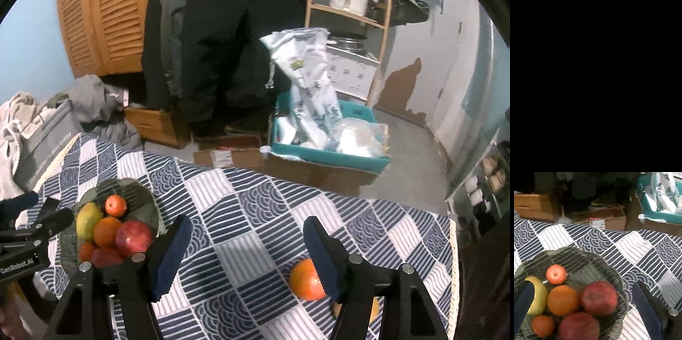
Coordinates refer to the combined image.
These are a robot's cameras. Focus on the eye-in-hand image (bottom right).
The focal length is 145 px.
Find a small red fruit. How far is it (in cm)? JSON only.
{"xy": [556, 274], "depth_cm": 29.6}
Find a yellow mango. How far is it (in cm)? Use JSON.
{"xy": [540, 296], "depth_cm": 25.5}
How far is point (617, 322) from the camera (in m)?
0.24
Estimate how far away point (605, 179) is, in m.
0.60
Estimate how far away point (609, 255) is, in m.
0.35
